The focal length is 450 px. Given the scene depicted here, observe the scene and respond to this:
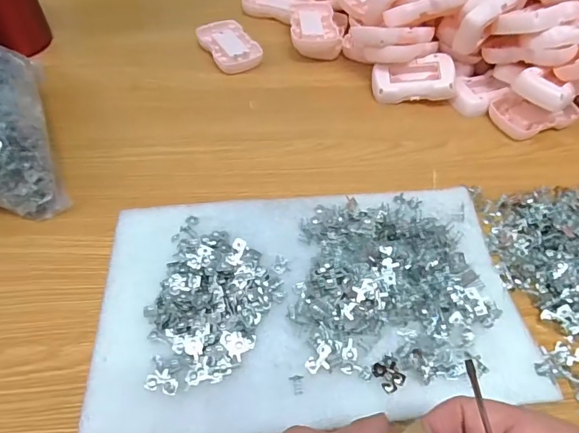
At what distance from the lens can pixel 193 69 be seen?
527 millimetres

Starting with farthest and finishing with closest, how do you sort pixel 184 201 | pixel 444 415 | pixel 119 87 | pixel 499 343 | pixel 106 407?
1. pixel 119 87
2. pixel 184 201
3. pixel 499 343
4. pixel 106 407
5. pixel 444 415

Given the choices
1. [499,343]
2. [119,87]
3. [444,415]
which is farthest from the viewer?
[119,87]

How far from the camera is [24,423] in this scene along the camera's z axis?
0.285 metres

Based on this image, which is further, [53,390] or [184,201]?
[184,201]

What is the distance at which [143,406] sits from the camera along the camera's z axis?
0.282 metres

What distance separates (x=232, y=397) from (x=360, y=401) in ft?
0.273

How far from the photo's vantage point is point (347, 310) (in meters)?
0.320

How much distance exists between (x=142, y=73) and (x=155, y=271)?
29.2cm

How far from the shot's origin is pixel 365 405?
0.289 metres

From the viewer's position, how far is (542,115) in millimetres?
474

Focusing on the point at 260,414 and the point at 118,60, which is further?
the point at 118,60

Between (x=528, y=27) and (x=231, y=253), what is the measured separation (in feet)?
1.210

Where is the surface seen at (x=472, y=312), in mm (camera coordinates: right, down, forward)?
(134, 70, 325)

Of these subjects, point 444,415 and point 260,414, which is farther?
point 260,414

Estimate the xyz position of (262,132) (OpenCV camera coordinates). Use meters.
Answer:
(-0.028, -0.088, 0.463)

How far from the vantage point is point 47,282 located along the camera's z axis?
350 mm

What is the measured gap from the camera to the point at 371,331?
31.5cm

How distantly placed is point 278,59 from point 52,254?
0.336 m

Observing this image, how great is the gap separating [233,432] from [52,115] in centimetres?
37.4

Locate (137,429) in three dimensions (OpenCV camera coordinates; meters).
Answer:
(-0.094, 0.132, 0.275)

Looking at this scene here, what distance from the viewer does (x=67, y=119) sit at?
46.8 cm

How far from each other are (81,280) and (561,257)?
0.381 metres
